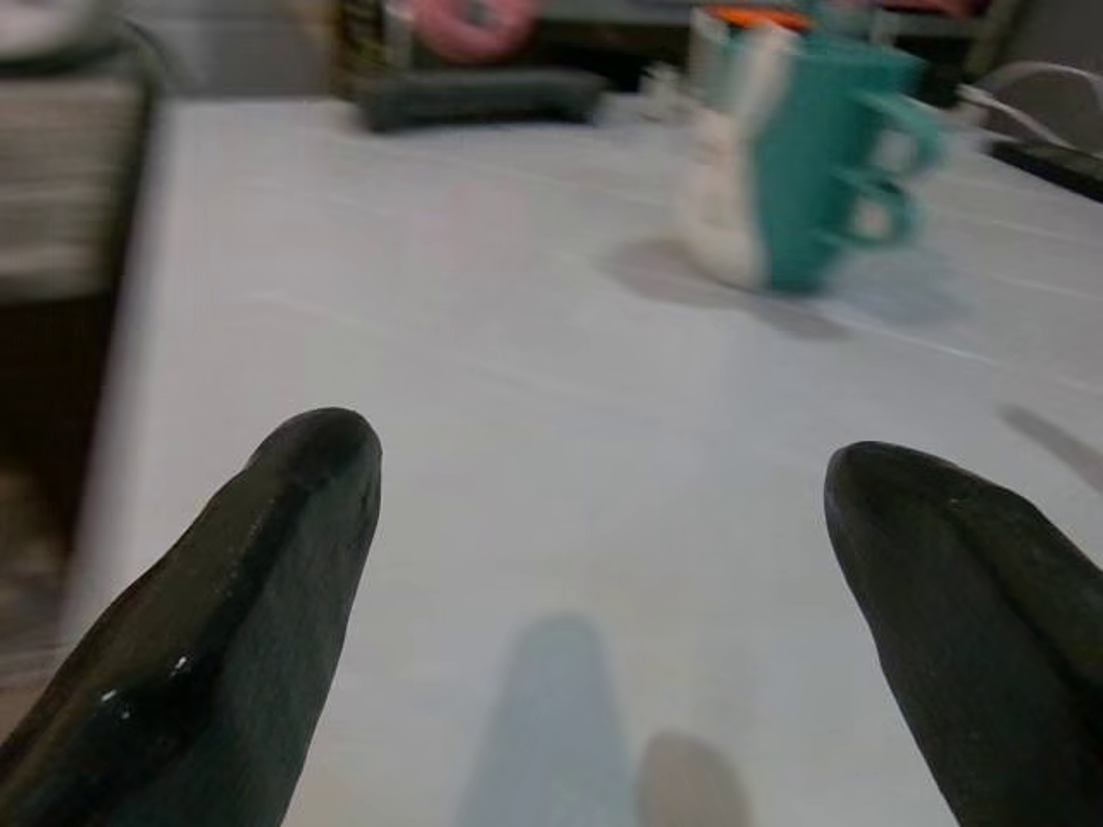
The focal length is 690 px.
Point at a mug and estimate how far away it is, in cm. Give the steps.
Location: (798, 111)
Endpoints: (696, 141), (905, 186)
Span in the image = sqrt((905 - 696)^2 + (186 - 141)^2) = 214 px
True span: about 8.5 cm
Distance = focal length * true span / span in the image = 690 * 8.5 / 214 = 27.4 cm
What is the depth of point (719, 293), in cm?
30.4
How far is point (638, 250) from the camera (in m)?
0.342
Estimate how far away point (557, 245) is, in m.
0.341
